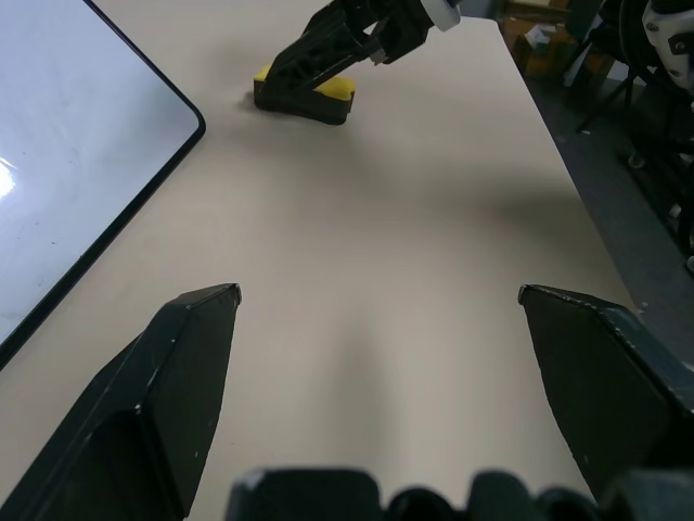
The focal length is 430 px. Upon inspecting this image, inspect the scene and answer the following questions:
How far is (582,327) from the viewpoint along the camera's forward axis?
0.076 meters

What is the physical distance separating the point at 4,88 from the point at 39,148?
0.092 feet

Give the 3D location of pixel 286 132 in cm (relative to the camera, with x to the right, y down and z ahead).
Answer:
(-4.1, -8.8, 28.9)

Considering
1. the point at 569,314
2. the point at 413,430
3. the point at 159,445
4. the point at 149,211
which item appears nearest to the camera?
the point at 159,445

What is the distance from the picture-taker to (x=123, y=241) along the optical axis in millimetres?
201

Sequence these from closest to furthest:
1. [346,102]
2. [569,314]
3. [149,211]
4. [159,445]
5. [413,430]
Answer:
[159,445], [569,314], [413,430], [149,211], [346,102]

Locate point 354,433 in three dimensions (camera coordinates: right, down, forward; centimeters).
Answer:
(0.2, 6.2, 15.4)

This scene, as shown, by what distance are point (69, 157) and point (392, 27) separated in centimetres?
18.2

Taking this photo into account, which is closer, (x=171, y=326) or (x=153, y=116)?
(x=171, y=326)

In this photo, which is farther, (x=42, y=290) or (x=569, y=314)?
(x=42, y=290)

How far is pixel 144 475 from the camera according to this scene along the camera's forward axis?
0.202ft

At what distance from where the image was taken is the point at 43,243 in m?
0.175

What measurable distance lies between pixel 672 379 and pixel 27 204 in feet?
0.708

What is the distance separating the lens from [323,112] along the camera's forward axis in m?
0.300

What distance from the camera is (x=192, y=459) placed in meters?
0.071

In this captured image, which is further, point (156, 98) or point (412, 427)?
point (156, 98)

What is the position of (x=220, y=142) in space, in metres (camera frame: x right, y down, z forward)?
(-0.081, -0.076, 0.270)

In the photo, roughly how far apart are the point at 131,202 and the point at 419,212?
157mm

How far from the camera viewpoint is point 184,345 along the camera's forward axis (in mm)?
68

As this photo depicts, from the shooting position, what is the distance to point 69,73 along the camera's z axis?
208mm

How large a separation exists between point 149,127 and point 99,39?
51mm

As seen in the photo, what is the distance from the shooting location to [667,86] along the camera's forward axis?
0.772ft
